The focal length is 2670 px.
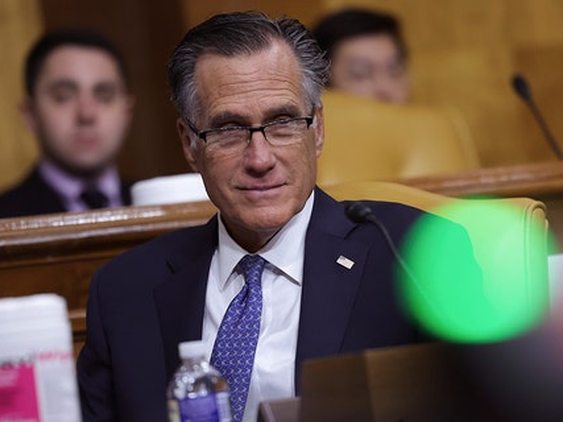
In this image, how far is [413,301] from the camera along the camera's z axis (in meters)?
4.00

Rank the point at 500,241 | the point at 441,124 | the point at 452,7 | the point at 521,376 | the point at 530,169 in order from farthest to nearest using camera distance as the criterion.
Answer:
the point at 452,7 → the point at 441,124 → the point at 530,169 → the point at 500,241 → the point at 521,376

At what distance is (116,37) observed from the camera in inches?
417

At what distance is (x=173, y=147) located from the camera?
1035cm

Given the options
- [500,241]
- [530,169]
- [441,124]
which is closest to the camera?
[500,241]

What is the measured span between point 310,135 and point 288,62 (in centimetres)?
12

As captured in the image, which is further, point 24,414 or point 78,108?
point 78,108

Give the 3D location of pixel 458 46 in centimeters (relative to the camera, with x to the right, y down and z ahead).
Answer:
(72, -67, 1082)

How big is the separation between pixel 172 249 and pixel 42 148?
423 cm

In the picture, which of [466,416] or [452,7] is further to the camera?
[452,7]

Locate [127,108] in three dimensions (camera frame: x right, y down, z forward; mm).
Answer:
(-505, -335, 8741)

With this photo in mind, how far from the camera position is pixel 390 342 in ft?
13.2

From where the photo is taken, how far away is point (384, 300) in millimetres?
4116

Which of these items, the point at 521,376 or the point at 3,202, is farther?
the point at 3,202

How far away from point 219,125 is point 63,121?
14.3ft

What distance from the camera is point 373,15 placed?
9.03m

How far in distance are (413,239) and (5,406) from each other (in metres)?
1.47

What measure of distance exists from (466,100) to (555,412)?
26.8 feet

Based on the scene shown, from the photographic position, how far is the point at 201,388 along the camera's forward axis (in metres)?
3.14

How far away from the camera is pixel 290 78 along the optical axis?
13.8 ft

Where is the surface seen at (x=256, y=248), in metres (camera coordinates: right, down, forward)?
(-0.04, 0.06, 4.32)

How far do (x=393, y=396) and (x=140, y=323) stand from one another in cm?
156

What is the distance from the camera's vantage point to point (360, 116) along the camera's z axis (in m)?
7.34
